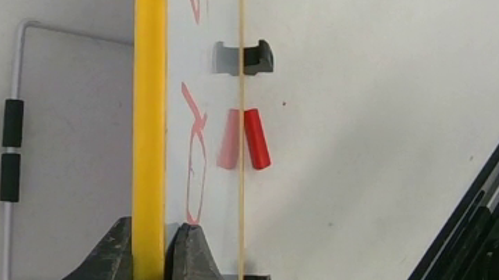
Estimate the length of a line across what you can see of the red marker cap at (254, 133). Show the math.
Actual size ≈ 4.1 cm
Edge pixels: (249, 110), (262, 168)
Apparent size = √((262 − 249)² + (168 − 110)²) = 59 px
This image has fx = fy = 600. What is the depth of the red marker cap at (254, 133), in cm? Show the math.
Depth = focal length × actual size / apparent size = 600 × 4.1 / 59 = 41.7 cm
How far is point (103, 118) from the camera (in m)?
0.362
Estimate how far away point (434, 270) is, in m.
0.522
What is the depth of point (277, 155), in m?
0.435
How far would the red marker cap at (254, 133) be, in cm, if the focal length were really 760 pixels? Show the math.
Depth = focal length × actual size / apparent size = 760 × 4.1 / 59 = 52.8 cm
